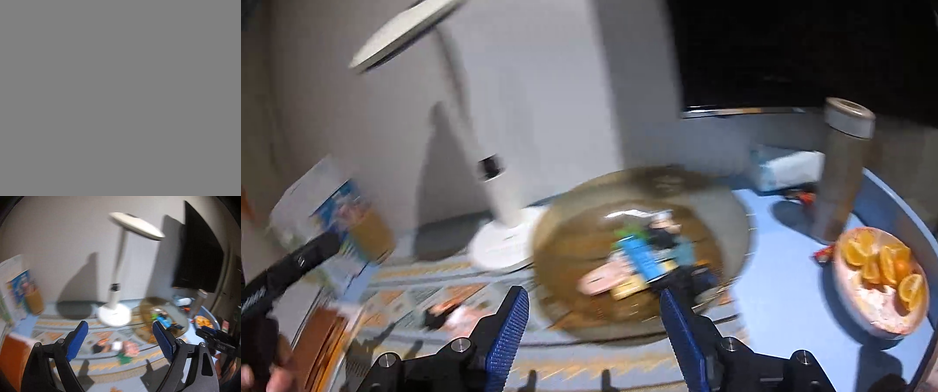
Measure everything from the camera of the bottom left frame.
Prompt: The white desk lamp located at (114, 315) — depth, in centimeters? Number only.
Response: 40.7

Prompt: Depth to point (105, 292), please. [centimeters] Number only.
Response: 47.4

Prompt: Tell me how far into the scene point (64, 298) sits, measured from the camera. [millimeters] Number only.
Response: 425

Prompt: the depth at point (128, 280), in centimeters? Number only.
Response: 46.7

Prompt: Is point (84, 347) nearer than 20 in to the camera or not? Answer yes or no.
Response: Yes.

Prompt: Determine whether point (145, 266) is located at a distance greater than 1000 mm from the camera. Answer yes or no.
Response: No.

